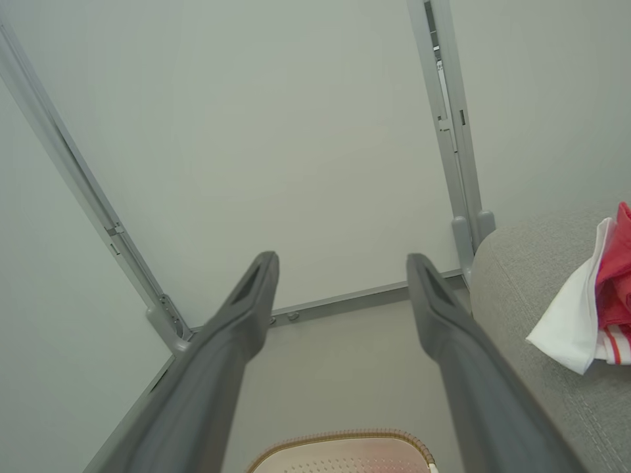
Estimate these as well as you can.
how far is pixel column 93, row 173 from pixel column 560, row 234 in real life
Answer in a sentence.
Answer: The distance separating pixel column 560, row 234 and pixel column 93, row 173 is roughly 114.7 cm.
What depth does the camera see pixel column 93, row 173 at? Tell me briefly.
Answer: The scene depth at pixel column 93, row 173 is 97.0 cm.
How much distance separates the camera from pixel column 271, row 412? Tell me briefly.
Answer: The depth of pixel column 271, row 412 is 78.9 cm.
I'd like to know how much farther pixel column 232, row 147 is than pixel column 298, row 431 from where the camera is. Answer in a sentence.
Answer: Pixel column 232, row 147 sits deeper in the scene than pixel column 298, row 431, by 16.3 cm.
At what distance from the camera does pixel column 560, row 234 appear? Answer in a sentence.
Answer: The range from the camera to pixel column 560, row 234 is 40.7 cm.
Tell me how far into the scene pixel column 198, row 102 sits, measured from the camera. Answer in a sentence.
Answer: The range from the camera to pixel column 198, row 102 is 83.9 cm.
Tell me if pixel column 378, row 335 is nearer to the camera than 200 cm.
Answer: yes
